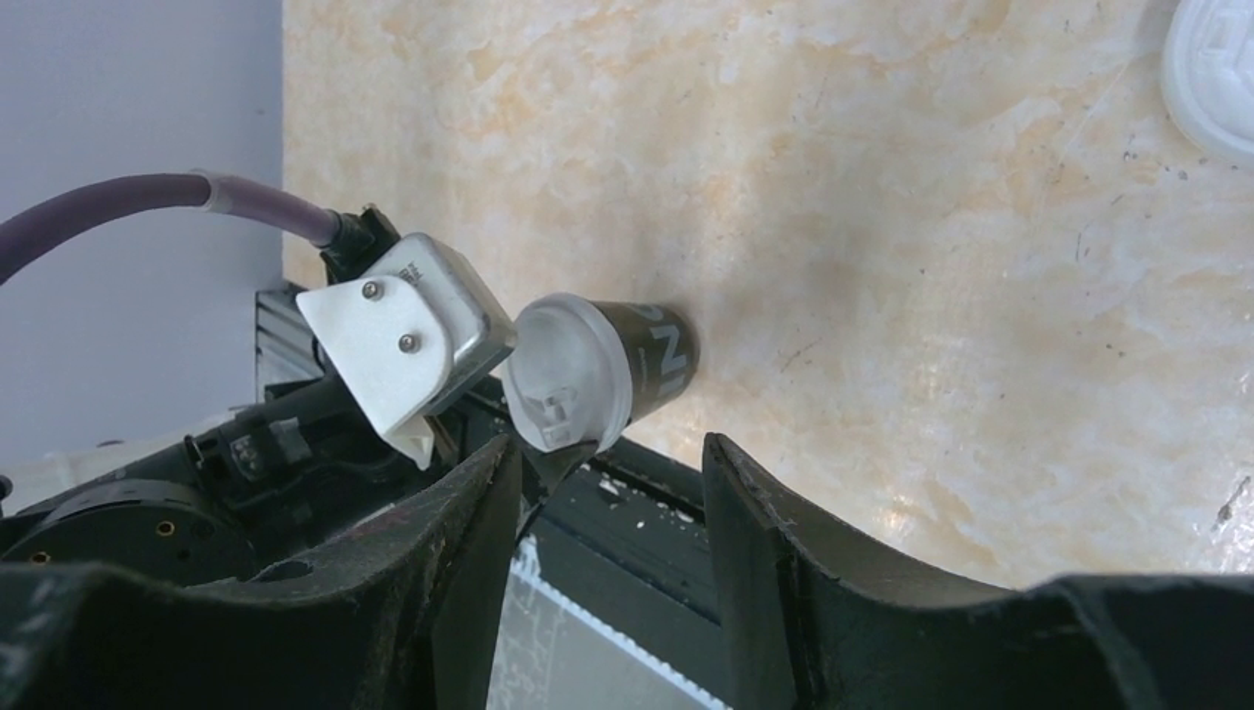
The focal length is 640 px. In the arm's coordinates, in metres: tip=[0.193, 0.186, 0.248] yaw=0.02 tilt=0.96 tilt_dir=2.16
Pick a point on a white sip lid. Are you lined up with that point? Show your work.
White sip lid: pixel (568, 370)
Spot straight below the gripper: (891, 359)
Error right in the image ≈ -0.137 m
Error up in the image ≈ -0.007 m
Image right, in the arm's axes = (cos(yaw), sin(yaw)) = (cos(0.02), sin(0.02)) = (1.000, 0.020)
Image up, in the arm's axes = (-sin(yaw), cos(yaw)) = (-0.020, 1.000)
Move = error right * image right + error up * image up = -0.137 * (1.000, 0.020) + (-0.007) * (-0.020, 1.000) = (-0.137, -0.010) m
Goal = tip + move = (0.193, 0.186) + (-0.137, -0.010) = (0.056, 0.176) m
Distance to move = sqrt((-0.137)^2 + (-0.010)^2) = 0.137 m
Lined up (within 0.02 m)? 0.137 >= 0.02, so no
